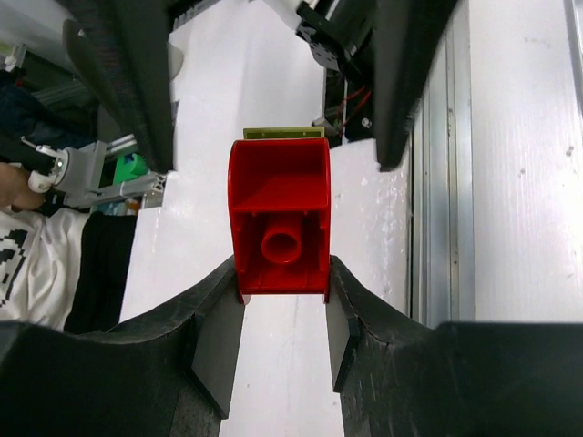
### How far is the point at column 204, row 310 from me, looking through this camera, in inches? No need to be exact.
about 3 in

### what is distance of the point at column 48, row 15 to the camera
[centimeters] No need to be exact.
about 222 cm

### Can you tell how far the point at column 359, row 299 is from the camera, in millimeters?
about 94 mm

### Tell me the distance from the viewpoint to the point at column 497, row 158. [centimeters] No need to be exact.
about 36 cm

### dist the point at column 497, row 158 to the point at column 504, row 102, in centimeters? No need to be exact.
about 6 cm

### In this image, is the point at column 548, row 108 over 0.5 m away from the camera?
no

